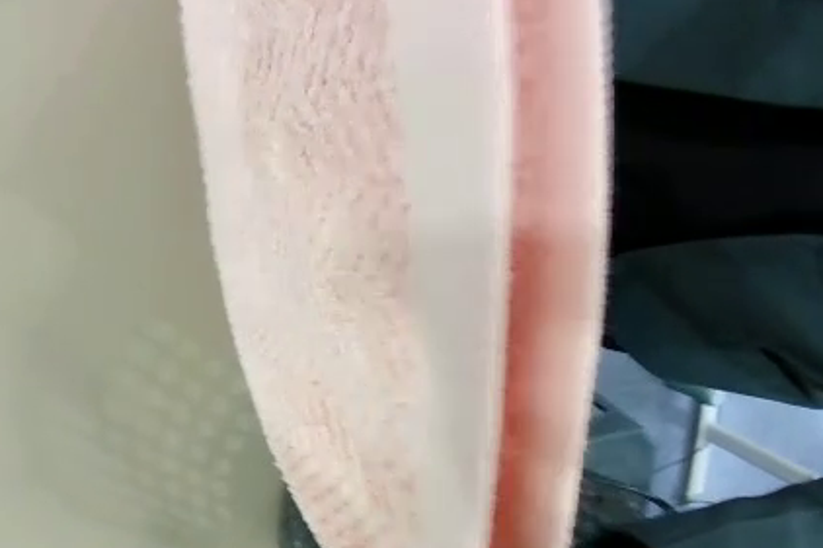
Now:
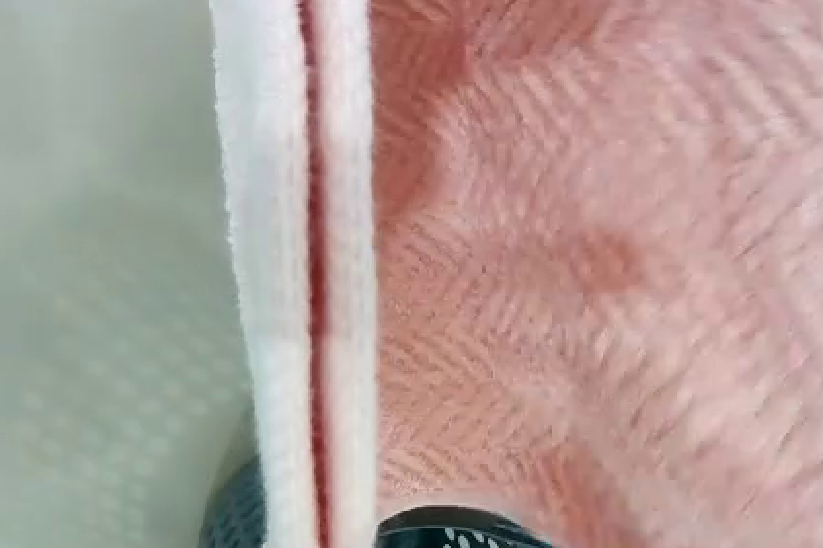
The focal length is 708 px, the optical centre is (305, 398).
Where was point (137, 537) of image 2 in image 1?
[217, 516]
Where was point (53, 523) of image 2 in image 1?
[138, 505]
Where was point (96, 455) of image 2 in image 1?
[180, 438]
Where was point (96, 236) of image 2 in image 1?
[181, 233]
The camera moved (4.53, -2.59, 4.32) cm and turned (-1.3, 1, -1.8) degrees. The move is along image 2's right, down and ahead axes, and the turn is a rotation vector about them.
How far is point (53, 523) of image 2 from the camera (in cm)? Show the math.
Match in image 1: (138, 505)
Lens distortion: too large to triangulate
Estimated depth ≈ 50.5 cm
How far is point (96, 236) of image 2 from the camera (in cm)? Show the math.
Match in image 1: (181, 233)
Lens distortion: too large to triangulate
Estimated depth ≈ 45.0 cm
